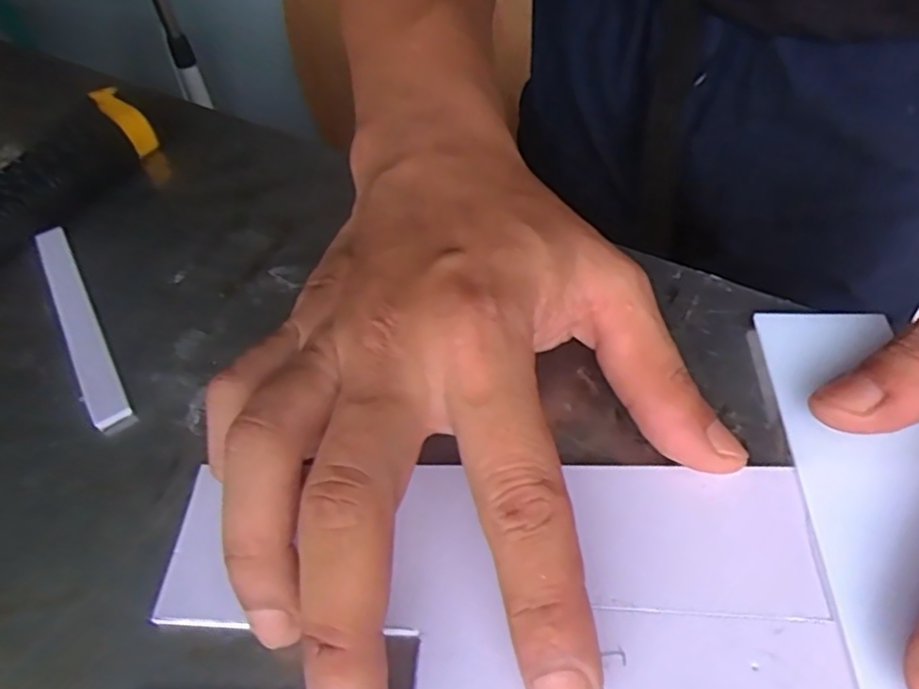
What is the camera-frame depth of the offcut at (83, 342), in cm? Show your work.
Edges: (43, 232), (114, 424)
True span across the line of sight ≈ 7.3 cm
Span in the image = √((114 − 43)² + (424 − 232)²) = 205 px
Focal length ≈ 650 px
Depth = focal length × true span / span in the image = 650 × 7.3 / 205 = 23.1 cm
